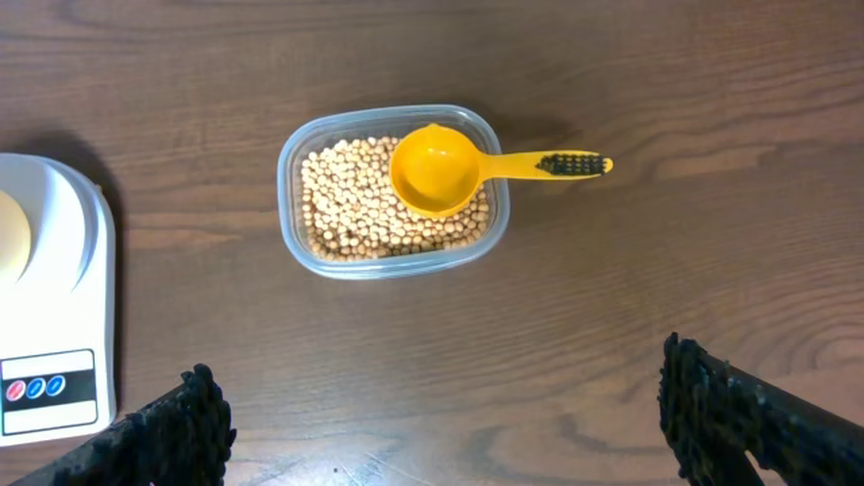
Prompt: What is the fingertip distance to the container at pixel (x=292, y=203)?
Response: Something like 0.241 metres.

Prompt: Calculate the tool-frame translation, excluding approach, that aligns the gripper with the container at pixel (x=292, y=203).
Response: Go 0.097 metres to the left and 0.033 metres down.

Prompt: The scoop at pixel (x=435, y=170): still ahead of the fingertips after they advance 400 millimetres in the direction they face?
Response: No.

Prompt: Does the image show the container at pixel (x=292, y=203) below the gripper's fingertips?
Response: No.

